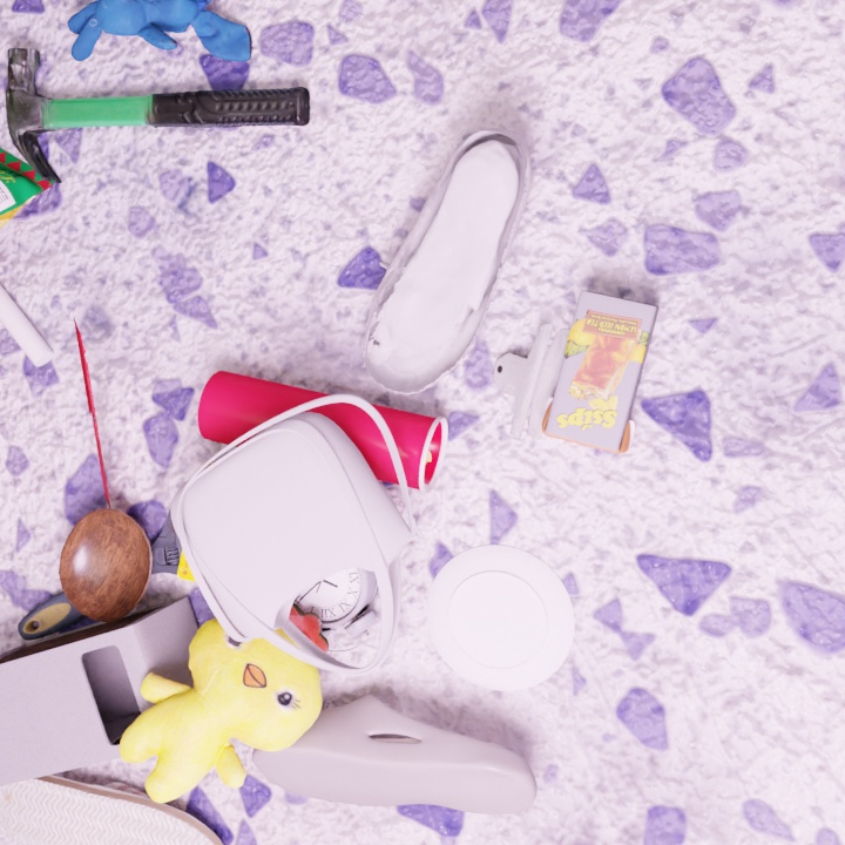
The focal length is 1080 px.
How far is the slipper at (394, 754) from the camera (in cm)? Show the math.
Opposite edges: (252, 756), (534, 776)
Real size across the line of sight ≈ 25.8 cm
Apparent size = √((534 − 252)² + (776 − 756)²) = 283 px
Depth = focal length × real size ÷ apparent size = 1080 × 25.8 ÷ 283 = 98.5 cm
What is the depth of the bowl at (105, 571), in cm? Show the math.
Opposite edges: (105, 507), (105, 622)
Real size across the line of sight ≈ 11.5 cm
Apparent size = 622 − 507 = 115 px
Depth = focal length × real size ÷ apparent size = 1080 × 11.5 ÷ 115 = 108.0 cm
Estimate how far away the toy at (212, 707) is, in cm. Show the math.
Opposite edges: (152, 801), (305, 662)
Real size across the line of sight ≈ 18.6 cm
Apparent size = √((305 − 152)² + (801 − 662)²) = 207 px
Depth = focal length × real size ÷ apparent size = 1080 × 18.6 ÷ 207 = 97.0 cm
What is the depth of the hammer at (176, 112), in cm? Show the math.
Opposite edges: (8, 81), (307, 123)
Real size across the line of sight ≈ 28.9 cm
Apparent size = √((307 − 8)² + (123 − 81)²) = 302 px
Depth = focal length × real size ÷ apparent size = 1080 × 28.9 ÷ 302 = 103.4 cm
